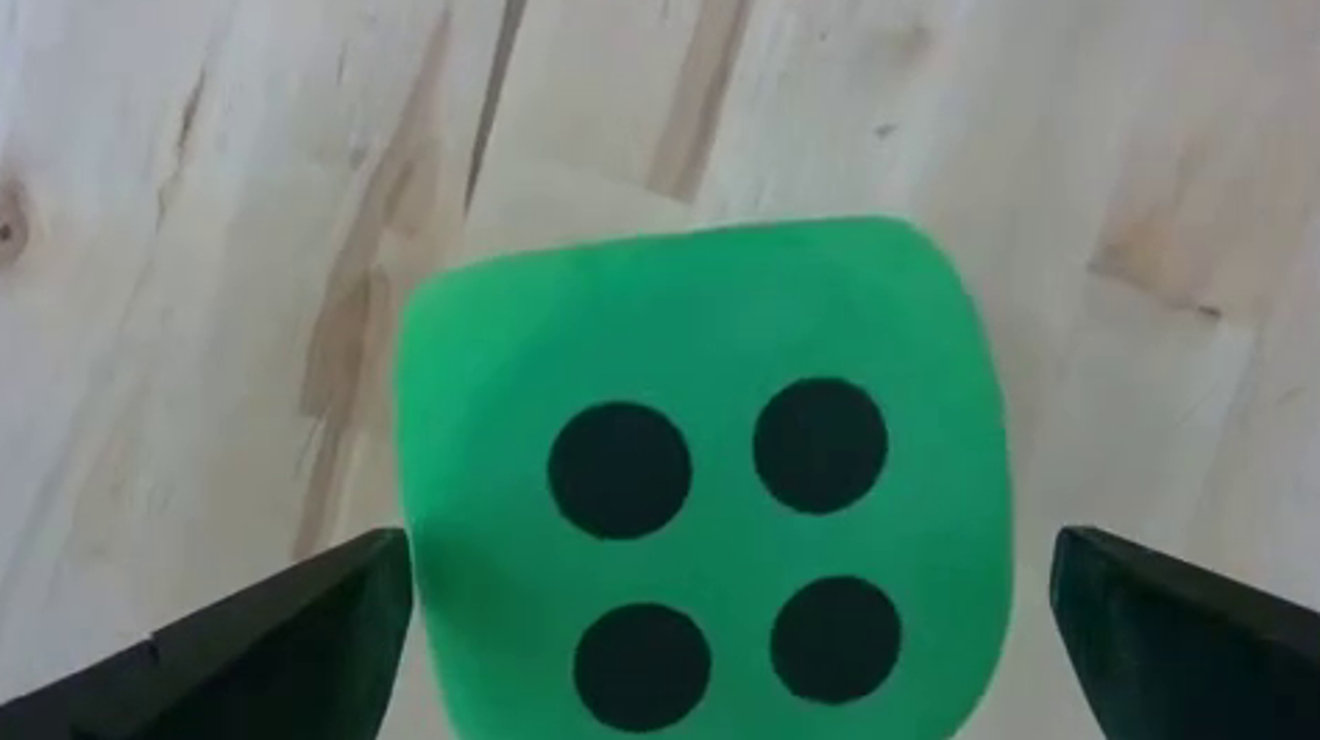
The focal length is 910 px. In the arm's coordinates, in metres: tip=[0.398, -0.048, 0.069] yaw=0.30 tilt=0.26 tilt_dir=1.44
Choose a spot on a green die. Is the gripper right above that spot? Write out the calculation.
Green die: at (700, 510)
Going straight down, the gripper lands at: (740, 559)
Offset right in the image ≈ -0.005 m
Offset up in the image ≈ 0.007 m
Image right, in the arm's axes = (cos(yaw), sin(yaw)) = (cos(0.30), sin(0.30)) = (0.955, 0.296)
Image up, in the arm's axes = (-sin(yaw), cos(yaw)) = (-0.296, 0.955)
Move = offset right · image right + offset up · image up = -0.005 · (0.955, 0.296) + 0.007 · (-0.296, 0.955) = (-0.007, 0.005) m
Target = tip + move = (0.398, -0.048) + (-0.007, 0.005) = (0.391, -0.043) m
Distance to move = √((-0.007)² + 0.005²) = 0.009 m
Lined up (within 0.02 m)? 0.009 < 0.02, so yes
